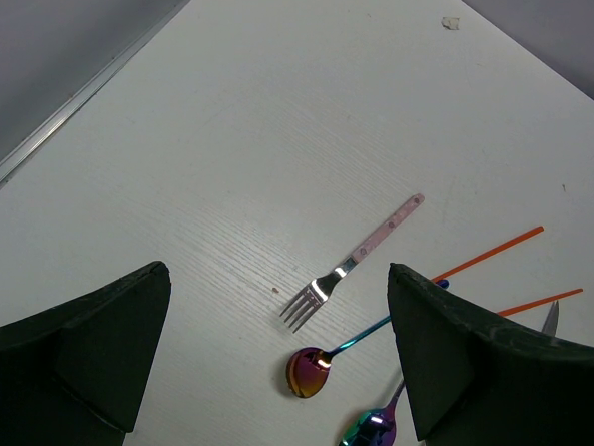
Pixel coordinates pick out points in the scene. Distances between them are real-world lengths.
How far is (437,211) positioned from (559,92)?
0.986 ft

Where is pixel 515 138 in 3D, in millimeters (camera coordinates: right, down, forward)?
(286, -110, 516)

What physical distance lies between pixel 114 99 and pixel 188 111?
0.236 feet

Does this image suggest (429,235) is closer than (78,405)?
No

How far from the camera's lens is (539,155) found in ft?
1.703

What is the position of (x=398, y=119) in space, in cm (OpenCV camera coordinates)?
(12.1, -12.3, 47.1)

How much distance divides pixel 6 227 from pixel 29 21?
0.171 metres

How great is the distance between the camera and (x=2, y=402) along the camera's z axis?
63 mm

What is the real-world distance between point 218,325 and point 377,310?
0.518ft

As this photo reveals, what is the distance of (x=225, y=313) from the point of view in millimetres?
358

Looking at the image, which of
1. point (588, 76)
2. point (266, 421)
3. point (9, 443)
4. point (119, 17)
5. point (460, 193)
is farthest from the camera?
point (588, 76)

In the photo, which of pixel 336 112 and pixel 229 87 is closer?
pixel 229 87

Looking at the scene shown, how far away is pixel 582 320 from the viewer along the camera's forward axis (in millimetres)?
464

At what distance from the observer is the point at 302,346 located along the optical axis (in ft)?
1.207

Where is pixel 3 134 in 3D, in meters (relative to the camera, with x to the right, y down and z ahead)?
(-0.267, -0.080, 0.351)

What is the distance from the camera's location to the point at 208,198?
1.256 feet

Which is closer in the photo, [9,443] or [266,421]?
[9,443]

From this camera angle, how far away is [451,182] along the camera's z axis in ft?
1.533

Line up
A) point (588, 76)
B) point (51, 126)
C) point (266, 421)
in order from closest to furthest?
point (266, 421), point (51, 126), point (588, 76)

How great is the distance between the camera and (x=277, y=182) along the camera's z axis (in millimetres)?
407

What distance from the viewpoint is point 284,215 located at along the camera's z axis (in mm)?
399

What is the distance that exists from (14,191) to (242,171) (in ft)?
0.670

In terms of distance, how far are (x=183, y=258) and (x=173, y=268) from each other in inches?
0.50
